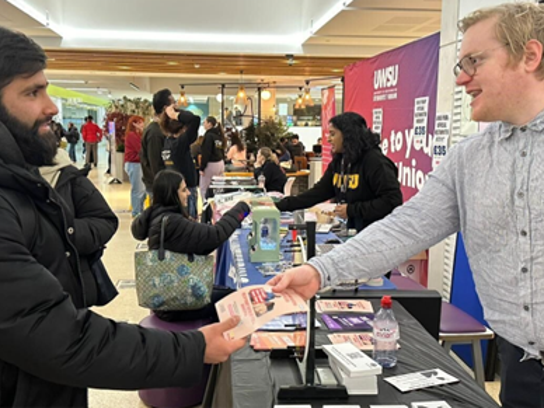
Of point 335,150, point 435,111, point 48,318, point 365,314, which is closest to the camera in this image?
point 48,318

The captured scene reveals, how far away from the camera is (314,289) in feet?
4.97

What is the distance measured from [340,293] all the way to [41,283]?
1536 millimetres

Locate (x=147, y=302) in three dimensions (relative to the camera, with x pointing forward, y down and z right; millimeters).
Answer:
(2762, 520, -658)

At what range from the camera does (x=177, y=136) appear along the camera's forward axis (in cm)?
595

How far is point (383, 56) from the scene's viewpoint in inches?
235

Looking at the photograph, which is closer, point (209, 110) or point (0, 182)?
point (0, 182)

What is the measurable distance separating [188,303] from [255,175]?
5149mm

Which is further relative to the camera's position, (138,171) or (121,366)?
(138,171)

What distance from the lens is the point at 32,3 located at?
23.2 feet

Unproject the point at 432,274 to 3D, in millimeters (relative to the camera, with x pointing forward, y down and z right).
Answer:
(4212, 560, 1279)

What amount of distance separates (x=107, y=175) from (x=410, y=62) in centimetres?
1230

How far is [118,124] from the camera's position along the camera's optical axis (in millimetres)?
14520

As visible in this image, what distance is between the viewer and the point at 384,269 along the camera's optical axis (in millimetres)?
1652

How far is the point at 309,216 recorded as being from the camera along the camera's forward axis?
3727 mm

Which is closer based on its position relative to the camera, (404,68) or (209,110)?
(404,68)

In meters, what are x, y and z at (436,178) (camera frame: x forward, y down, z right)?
(1.64, -0.08, 0.51)

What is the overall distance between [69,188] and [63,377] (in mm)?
1341

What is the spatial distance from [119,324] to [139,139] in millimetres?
8131

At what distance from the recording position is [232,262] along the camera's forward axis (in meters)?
3.32

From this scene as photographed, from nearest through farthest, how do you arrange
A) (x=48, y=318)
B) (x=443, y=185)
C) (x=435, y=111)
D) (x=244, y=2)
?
(x=48, y=318)
(x=443, y=185)
(x=435, y=111)
(x=244, y=2)

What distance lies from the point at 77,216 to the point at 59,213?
1.18 metres

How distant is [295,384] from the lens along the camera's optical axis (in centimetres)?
152
